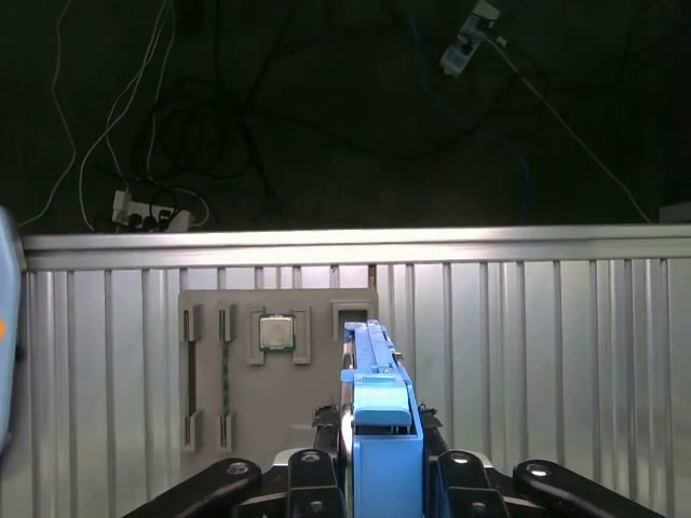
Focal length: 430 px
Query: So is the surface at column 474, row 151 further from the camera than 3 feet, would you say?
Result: yes
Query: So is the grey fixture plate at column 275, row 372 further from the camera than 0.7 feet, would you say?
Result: yes
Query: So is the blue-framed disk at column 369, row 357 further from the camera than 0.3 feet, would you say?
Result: yes
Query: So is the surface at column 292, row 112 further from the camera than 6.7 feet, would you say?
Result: no
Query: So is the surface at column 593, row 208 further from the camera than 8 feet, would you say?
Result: no
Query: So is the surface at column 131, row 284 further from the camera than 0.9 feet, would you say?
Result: yes
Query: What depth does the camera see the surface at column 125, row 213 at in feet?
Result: 4.1
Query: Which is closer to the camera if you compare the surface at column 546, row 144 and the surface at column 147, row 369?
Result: surface at column 147, row 369
